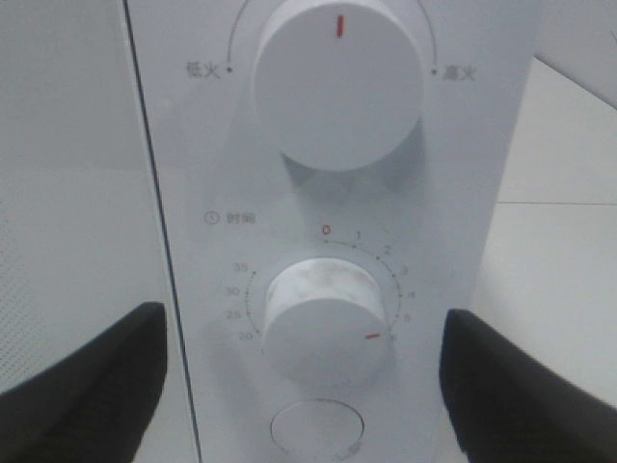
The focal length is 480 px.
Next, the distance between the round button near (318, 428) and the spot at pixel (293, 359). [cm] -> ~5.7 cm
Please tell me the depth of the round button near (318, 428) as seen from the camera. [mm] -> ~182 mm
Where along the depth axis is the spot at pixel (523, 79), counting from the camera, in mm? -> ~115 mm
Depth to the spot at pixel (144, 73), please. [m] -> ~0.110 m
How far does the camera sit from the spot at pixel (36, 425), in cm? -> ~6.5 cm
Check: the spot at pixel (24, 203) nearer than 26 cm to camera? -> yes
